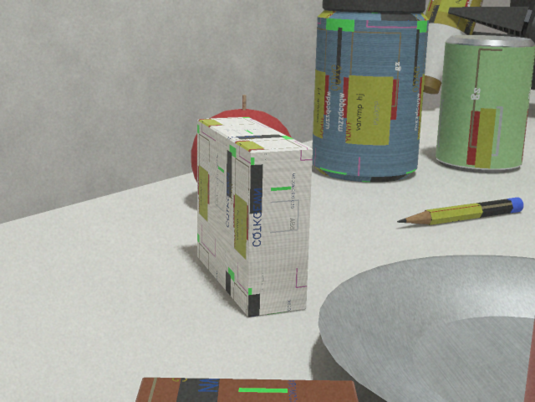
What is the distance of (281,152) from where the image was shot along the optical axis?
0.34 m

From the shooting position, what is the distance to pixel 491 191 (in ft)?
1.94

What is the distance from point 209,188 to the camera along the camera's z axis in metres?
0.40

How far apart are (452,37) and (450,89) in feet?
0.14

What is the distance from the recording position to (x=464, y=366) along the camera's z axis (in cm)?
30.8

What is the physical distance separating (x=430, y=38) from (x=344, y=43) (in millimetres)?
394

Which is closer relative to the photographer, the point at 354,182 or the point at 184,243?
the point at 184,243

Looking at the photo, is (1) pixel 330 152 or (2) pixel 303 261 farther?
(1) pixel 330 152

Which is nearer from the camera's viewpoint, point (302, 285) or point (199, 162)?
point (302, 285)

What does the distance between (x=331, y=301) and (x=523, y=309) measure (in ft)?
0.32

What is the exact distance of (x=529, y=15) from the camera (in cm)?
87.7

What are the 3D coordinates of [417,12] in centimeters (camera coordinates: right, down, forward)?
(11.5, -14.4, 58.9)

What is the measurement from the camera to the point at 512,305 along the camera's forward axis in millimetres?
361

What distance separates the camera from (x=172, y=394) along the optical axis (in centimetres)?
24.2

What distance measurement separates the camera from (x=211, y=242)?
403 mm

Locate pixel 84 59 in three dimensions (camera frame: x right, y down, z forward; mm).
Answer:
(-182, -140, 763)

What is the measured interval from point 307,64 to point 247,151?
77.5 centimetres

